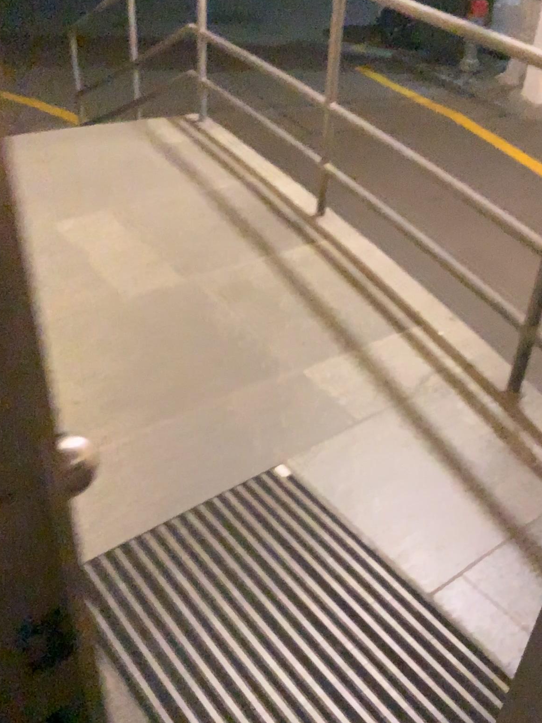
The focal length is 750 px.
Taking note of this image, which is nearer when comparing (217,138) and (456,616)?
(456,616)

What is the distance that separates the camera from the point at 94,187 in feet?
11.5

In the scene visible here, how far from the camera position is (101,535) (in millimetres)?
1817

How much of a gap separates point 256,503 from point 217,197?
192 centimetres

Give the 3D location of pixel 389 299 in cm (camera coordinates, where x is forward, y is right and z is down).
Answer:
(274, 43, -22)

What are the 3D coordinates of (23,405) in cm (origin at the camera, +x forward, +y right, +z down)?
(32, -10, 2)

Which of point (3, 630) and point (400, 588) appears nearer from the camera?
point (3, 630)

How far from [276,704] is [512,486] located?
88 centimetres

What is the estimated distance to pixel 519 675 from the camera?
0.73 metres

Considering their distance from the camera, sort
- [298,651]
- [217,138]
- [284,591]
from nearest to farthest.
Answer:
[298,651] < [284,591] < [217,138]

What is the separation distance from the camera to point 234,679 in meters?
1.51

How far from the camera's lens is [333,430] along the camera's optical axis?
7.04 ft

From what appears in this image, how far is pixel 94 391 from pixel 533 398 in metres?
1.34

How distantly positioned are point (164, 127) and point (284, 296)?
1.91 m

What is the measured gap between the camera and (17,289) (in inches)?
11.5

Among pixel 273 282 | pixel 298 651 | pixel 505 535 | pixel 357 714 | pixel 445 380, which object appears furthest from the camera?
pixel 273 282

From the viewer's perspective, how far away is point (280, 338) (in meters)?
2.52

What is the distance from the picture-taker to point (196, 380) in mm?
2306

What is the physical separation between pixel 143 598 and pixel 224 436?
0.57 m

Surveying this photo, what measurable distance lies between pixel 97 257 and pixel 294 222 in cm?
87

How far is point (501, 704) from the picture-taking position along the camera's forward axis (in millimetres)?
789

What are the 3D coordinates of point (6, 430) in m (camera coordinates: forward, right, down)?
(0.32, -0.11, 0.03)

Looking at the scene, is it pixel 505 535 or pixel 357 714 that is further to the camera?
pixel 505 535
